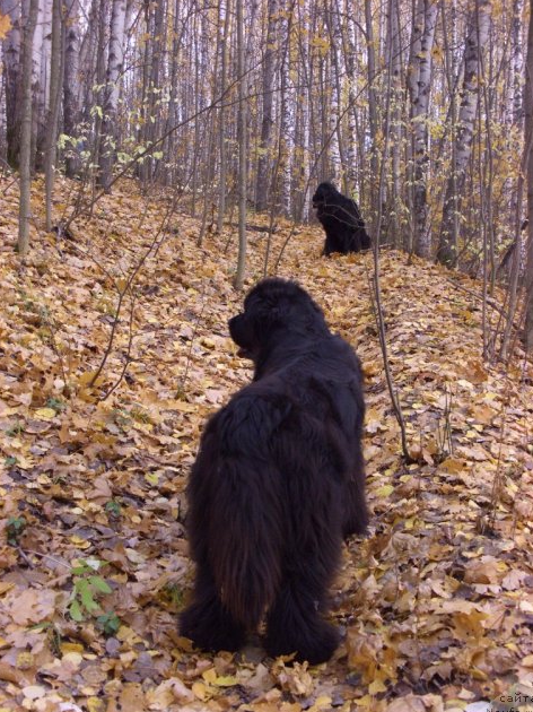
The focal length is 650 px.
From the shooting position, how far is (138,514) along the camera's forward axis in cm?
413

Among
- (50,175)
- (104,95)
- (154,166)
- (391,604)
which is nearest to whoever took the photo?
(391,604)

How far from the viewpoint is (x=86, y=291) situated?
24.4 feet

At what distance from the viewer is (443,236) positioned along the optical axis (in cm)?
1238

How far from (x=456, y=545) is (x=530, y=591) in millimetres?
568

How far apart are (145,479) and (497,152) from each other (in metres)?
10.5

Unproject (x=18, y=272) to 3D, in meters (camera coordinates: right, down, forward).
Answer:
(-2.66, -0.89, 6.95)

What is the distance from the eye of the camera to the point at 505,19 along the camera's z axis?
1589 centimetres

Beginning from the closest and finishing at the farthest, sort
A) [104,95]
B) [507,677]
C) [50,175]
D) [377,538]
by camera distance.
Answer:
[507,677], [377,538], [50,175], [104,95]

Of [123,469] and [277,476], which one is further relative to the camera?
[123,469]

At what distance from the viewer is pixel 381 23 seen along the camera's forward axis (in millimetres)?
18136

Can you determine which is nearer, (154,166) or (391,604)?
(391,604)

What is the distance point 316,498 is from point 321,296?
7.31 metres

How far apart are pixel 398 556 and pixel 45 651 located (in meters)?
1.94

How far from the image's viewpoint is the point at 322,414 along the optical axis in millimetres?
3268

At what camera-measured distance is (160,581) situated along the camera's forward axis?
3542mm

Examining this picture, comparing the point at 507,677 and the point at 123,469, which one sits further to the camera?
the point at 123,469

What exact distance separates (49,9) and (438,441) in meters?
11.3

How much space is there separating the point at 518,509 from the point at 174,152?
14.1 meters

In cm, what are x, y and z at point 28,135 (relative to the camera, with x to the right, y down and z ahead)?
(-255, -237, 696)

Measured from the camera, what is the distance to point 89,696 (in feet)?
8.45

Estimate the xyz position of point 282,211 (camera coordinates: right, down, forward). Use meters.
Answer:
(0.54, -4.77, 21.45)

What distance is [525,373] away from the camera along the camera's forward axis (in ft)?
21.8
